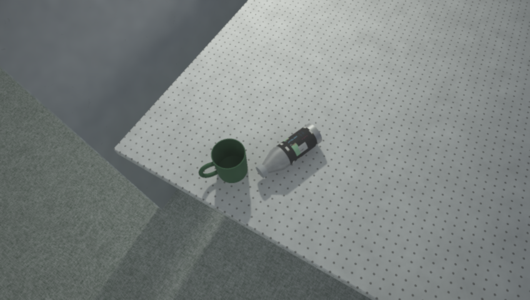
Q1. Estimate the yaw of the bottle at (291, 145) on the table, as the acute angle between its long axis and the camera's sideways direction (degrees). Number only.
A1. 38

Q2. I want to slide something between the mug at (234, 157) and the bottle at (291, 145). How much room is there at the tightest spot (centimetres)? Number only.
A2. 2.0

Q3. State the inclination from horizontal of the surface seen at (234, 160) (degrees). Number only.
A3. 0

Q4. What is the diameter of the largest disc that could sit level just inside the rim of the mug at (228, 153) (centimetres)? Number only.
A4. 7.0

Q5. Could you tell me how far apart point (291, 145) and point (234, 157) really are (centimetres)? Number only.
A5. 14.4

